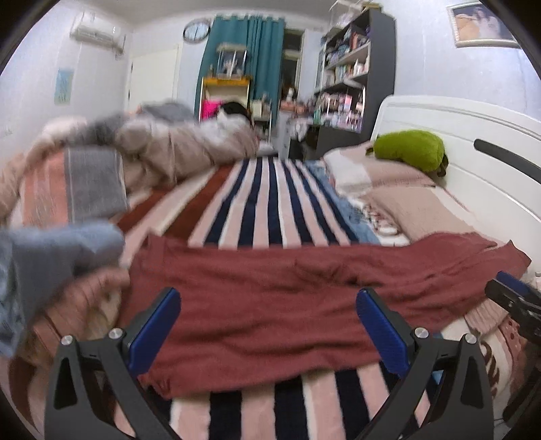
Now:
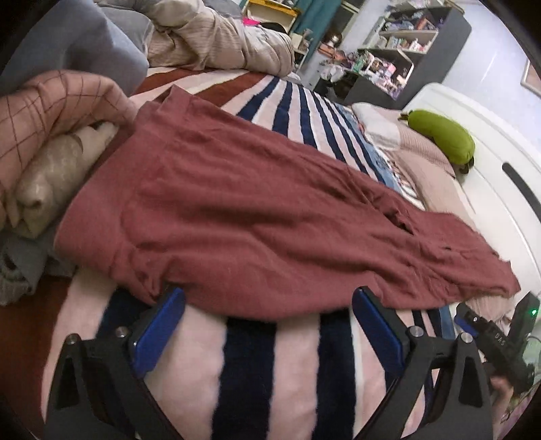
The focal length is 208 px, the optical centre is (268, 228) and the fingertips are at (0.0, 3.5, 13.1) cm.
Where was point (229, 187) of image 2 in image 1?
[202, 316]
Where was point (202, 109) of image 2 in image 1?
[176, 249]
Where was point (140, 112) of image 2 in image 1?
[132, 269]
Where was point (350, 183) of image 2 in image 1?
[300, 275]
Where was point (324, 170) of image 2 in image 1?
[274, 274]
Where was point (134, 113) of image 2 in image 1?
[127, 279]
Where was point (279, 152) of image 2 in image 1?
[237, 273]
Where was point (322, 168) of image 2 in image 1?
[273, 272]
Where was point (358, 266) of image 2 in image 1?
[306, 348]
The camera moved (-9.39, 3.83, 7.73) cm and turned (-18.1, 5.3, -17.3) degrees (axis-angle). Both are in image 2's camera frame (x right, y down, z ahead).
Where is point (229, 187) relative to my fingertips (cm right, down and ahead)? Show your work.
In image 1: (202, 316)
Lens distortion: too large to triangulate
Depth ≈ 17.6 cm
Right of the camera = (x - centre x) · depth / focal length = (229 - 268) · 17.6 / 208 = -3.3 cm
Down from the camera = (y - centre y) · depth / focal length = (187 - 228) · 17.6 / 208 = -3.5 cm
Offset = (right, down, depth) - fingertips = (-3.3, -3.5, 17.6) - (0.0, 3.5, 13.1) = (-3.3, -7.0, 4.5) cm
Would closing now pinch that exact spot? no
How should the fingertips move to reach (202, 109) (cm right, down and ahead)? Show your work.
In image 1: (176, 249)
Lens distortion: significant, but it mostly cancels in the depth
With the camera's turn undone = (176, 249) rotated by (18.1, -5.3, 17.3) degrees = (156, 148)
Shift in x = 156 - 202 = -46 px
Pixels from centre = 156 - 268 = -112 px
Depth = (focal length · move right - pixels from centre · move ahead) / shift = (208 · (-9.39) - (-112) · 7.73) / (-46) = (-1953.12 - (-865.76)) / (-46) = -1087.36 / (-46) = 23.6 cm
Right of the camera ≈ -8.7 cm
Down from the camera ≈ -15.8 cm
Offset = (right, down, depth) - fingertips = (-8.7, -15.8, 23.6) - (0.0, 3.5, 13.1) = (-8.7, -19.3, 10.5) cm
Would closing now pinch that exact spot? no
